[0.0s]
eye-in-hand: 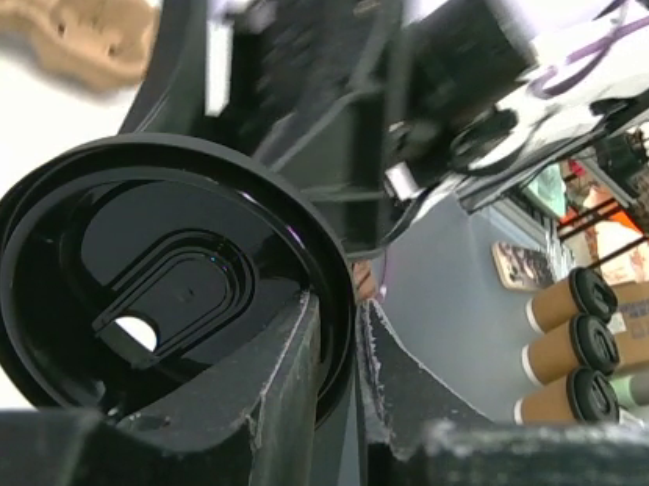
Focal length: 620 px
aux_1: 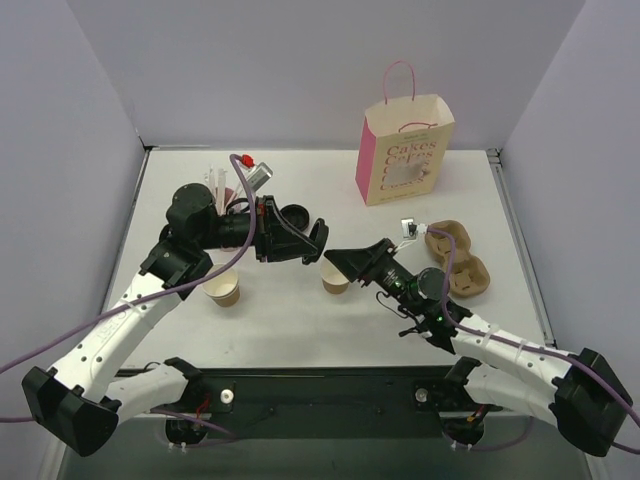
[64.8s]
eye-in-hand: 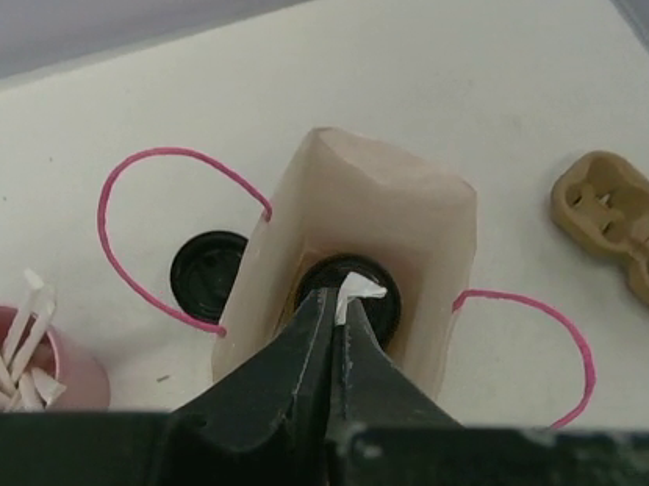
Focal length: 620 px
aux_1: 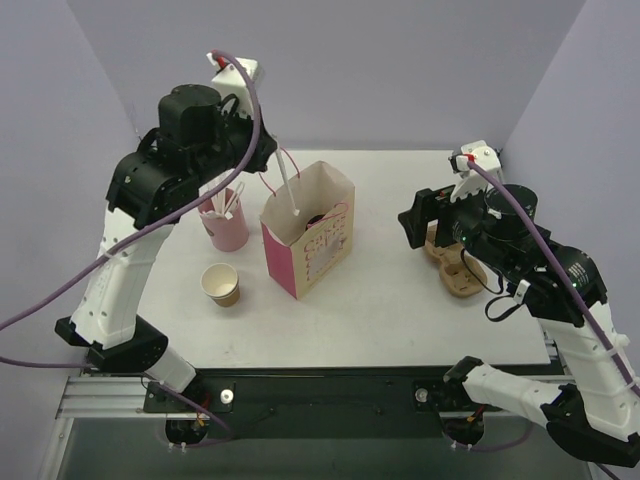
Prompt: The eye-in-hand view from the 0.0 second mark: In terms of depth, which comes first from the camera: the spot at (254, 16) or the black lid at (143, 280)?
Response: It's the black lid at (143, 280).

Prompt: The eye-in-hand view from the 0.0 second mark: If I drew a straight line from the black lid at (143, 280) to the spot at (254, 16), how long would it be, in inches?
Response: That's roughly 6.0 in.

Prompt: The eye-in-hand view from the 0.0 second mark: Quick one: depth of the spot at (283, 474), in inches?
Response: 3.7 in, roughly.

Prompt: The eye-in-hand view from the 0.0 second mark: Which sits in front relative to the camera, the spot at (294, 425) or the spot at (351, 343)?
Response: Closer: the spot at (294, 425)

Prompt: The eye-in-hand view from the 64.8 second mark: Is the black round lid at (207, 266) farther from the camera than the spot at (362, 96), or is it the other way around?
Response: The spot at (362, 96) is deeper.

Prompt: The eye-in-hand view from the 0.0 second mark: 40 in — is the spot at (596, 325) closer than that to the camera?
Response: Yes.

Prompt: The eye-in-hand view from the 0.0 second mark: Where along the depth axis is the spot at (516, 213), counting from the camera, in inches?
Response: 38.8 in from the camera.

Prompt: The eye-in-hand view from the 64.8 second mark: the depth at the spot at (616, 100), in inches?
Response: Close to 29.5 in.

